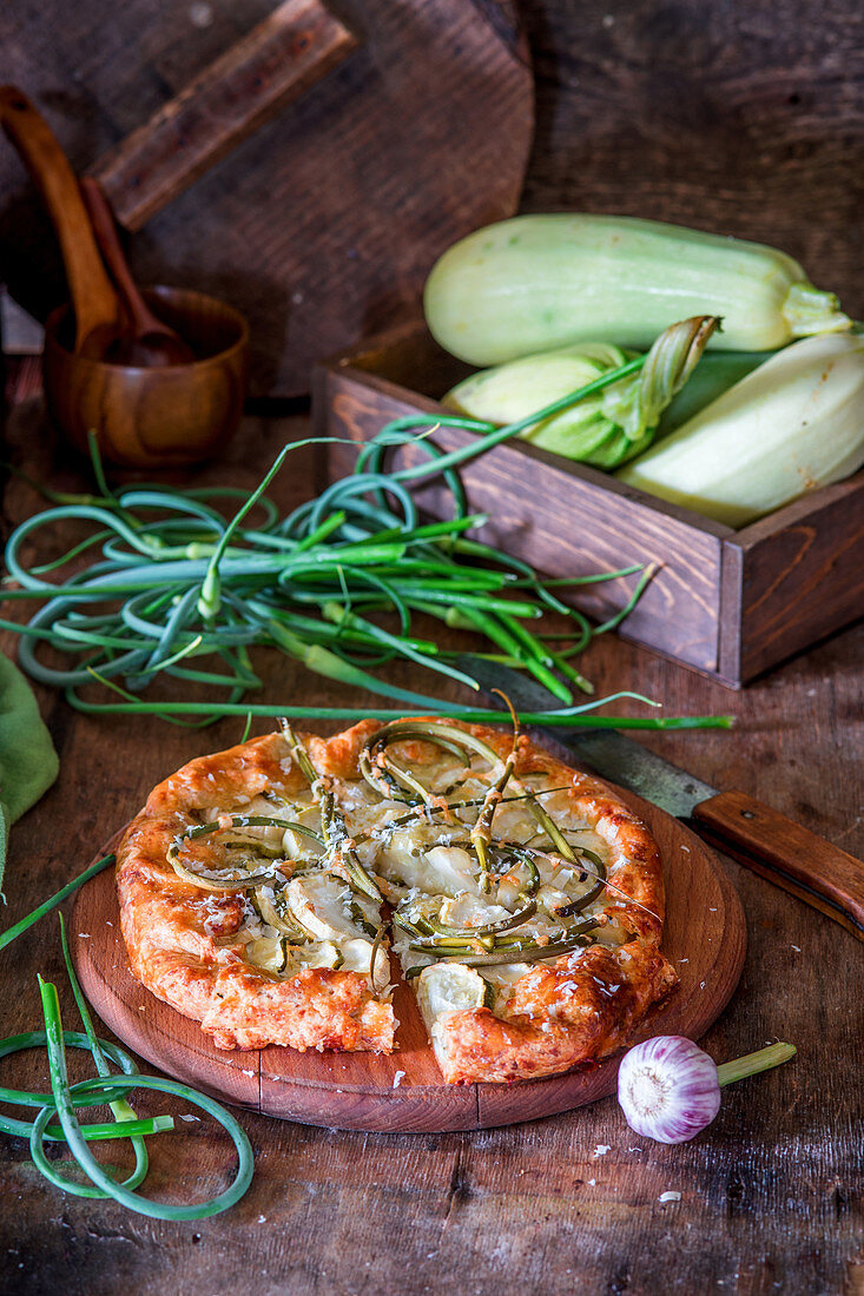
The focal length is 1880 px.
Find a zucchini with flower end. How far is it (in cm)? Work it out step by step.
Pixel: (615, 286)
Edges: (428, 286), (833, 295)
Span in the image = sqrt((833 - 428)^2 + (295 - 286)^2) = 405 px
Actual span: about 23.5 cm
Distance from the camera = focal length * actual span / span in the image = 1880 * 23.5 / 405 = 109.1 cm
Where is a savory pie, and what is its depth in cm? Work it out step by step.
Pixel: (409, 881)
Edges: (117, 866), (661, 924)
Span in the image = sqrt((661 - 117)^2 + (924 - 866)^2) = 547 px
Actual span: about 23.0 cm
Distance from the camera = focal length * actual span / span in the image = 1880 * 23.0 / 547 = 79.0 cm
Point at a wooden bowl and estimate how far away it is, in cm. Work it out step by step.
Pixel: (152, 392)
Edges: (48, 409), (245, 367)
Span in the image = sqrt((245 - 48)^2 + (409 - 367)^2) = 201 px
Actual span: about 12.2 cm
Distance from the camera = focal length * actual span / span in the image = 1880 * 12.2 / 201 = 114.1 cm
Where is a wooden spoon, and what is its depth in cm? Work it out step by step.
Pixel: (138, 311)
Edges: (85, 177), (158, 364)
Span in the image = sqrt((158 - 85)^2 + (364 - 177)^2) = 201 px
Actual span: about 12.7 cm
Distance from the camera = focal length * actual span / span in the image = 1880 * 12.7 / 201 = 118.8 cm
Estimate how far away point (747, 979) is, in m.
0.813
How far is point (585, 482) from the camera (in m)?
1.014
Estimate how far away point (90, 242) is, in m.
1.170
